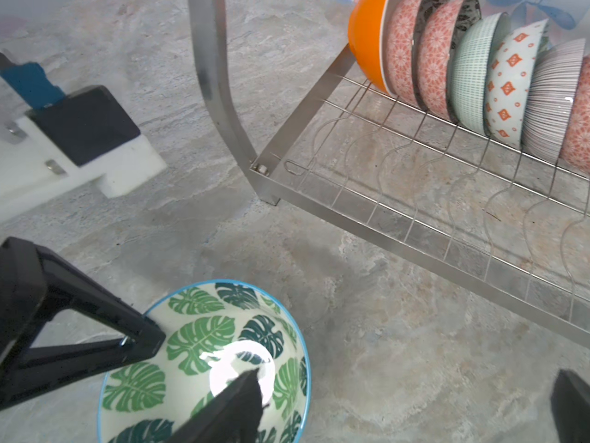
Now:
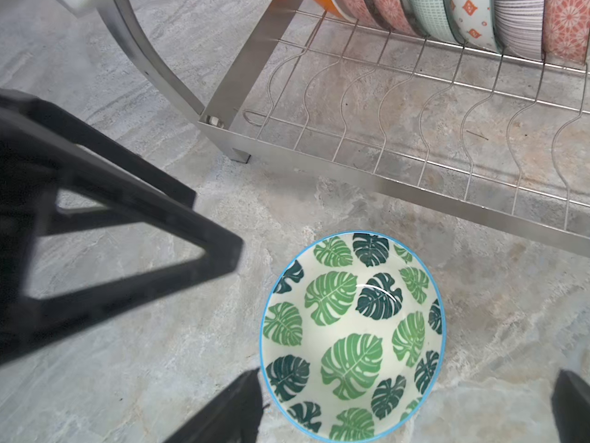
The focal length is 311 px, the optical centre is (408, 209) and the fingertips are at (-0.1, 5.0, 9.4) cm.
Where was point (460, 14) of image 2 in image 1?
[493, 116]
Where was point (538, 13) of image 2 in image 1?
[561, 132]
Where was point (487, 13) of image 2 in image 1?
[519, 122]
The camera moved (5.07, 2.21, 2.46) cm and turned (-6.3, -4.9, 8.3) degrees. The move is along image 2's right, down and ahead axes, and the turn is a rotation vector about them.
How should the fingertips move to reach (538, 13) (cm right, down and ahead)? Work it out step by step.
Same point in image 1: (561, 132)
Lens distortion: small, but non-square pixels can throw off triangulation
Depth ≈ 23.4 cm
Right of the camera ≈ 9.9 cm
Down from the camera ≈ -13.9 cm
From the fingertips = (right, down, depth) − fingertips = (9.9, -13.9, 23.4) − (-0.1, 5.0, 9.4) = (10.0, -18.9, 14.0) cm
Would closing now pinch that exact spot? no
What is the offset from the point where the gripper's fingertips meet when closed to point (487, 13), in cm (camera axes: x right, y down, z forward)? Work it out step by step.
Same point in image 1: (519, 122)
Lens distortion: small
With the camera's turn undone = (519, 122) rotated by (6.3, 4.9, -8.3) degrees = (538, 62)
Parallax in x = 538 − 487 = 51 px
Pixels from centre = 538 − 408 = 130 px
Depth = (focal length × move right − pixels from centre × move ahead) / parallax = (311 × 5.07 − 130 × 2.46) / 51 = (1576.77 − 319.8) / 51 = 1256.97 / 51 = 24.6 cm
Right of the camera ≈ 6.4 cm
Down from the camera ≈ -14.6 cm
From the fingertips = (right, down, depth) − fingertips = (6.4, -14.6, 24.6) − (-0.1, 5.0, 9.4) = (6.5, -19.6, 15.2) cm
Would closing now pinch that exact spot? no
